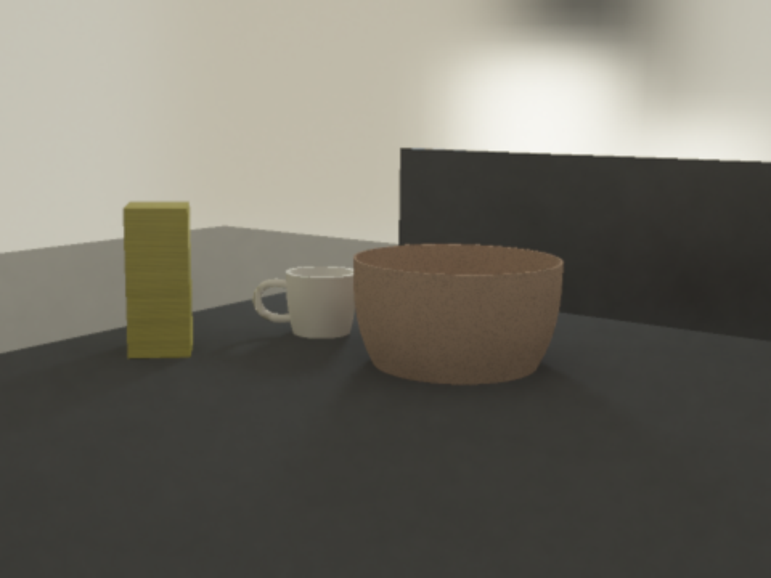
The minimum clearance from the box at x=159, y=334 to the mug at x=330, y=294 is 0.078 metres.
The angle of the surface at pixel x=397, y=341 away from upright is 14°.
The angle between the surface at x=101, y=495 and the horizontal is 0°.
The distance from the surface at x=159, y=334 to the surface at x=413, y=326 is 0.290 metres.
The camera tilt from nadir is 80°.
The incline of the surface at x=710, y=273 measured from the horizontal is 90°.
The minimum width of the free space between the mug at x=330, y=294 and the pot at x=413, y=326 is 0.054 metres.
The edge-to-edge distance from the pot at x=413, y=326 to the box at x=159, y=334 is 0.177 metres.
